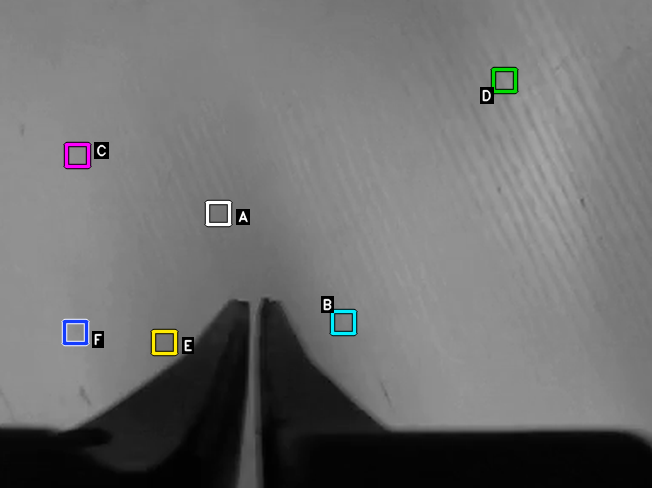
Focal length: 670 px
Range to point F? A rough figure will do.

261 millimetres.

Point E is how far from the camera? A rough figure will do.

257 millimetres.

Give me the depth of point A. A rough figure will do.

249 millimetres.

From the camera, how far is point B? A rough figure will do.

248 millimetres.

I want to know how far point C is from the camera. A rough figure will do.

253 millimetres.

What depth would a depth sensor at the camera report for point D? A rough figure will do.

233 millimetres.

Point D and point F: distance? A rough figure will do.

188 millimetres.

